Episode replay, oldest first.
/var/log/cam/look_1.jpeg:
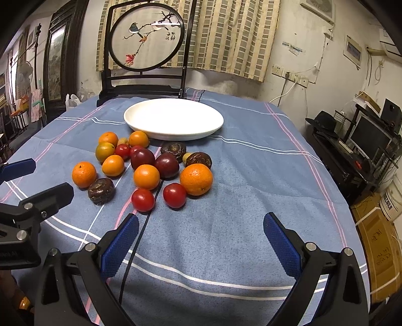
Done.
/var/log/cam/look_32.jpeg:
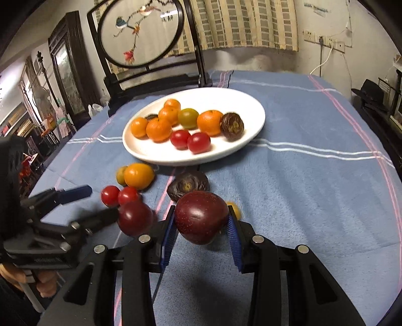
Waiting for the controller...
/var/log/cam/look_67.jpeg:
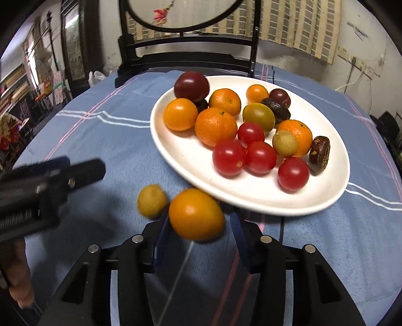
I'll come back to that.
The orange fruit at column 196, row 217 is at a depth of 9.5 centimeters.
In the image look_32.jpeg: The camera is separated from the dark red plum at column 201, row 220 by 9.3 centimeters.
